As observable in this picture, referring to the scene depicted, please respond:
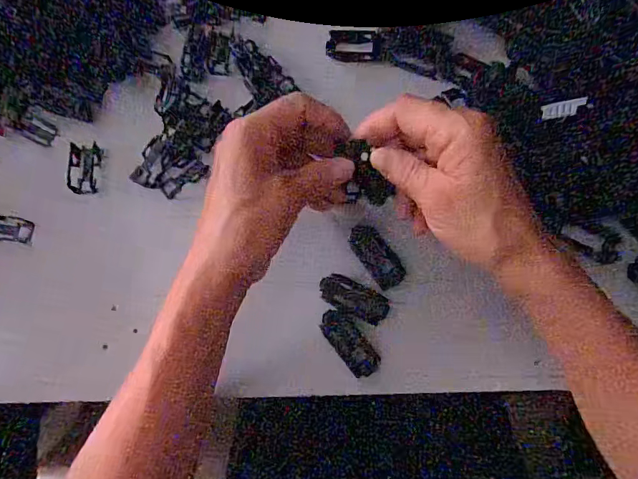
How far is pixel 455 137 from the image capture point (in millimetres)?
226

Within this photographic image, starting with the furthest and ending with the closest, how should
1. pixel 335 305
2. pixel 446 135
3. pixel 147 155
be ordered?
pixel 147 155 > pixel 335 305 > pixel 446 135

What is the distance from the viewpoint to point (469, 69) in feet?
1.146

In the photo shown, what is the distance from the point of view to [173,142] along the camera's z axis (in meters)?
0.340

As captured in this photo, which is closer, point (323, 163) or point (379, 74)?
point (323, 163)

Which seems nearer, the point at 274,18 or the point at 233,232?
the point at 233,232

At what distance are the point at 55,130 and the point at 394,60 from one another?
11.33 inches

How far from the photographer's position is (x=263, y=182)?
9.36 inches

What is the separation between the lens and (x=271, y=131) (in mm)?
248

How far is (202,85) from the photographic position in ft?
1.160

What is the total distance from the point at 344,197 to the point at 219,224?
0.110 metres

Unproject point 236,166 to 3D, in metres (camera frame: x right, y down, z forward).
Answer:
(-0.046, -0.040, 0.239)

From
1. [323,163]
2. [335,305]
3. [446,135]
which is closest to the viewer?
[446,135]

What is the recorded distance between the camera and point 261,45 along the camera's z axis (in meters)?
0.360

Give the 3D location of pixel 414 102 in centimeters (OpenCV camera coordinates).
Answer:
(5.4, -7.8, 24.5)

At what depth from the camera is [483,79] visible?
34.5 centimetres

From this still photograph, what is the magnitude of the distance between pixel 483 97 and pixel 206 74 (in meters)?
0.227

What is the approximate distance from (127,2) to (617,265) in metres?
0.444

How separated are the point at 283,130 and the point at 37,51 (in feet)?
0.831

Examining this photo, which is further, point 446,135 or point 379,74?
point 379,74

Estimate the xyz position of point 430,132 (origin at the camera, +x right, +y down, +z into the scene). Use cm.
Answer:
(6.1, -5.9, 23.5)

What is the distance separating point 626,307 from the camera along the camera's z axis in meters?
0.311

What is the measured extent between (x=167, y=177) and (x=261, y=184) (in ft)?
0.452
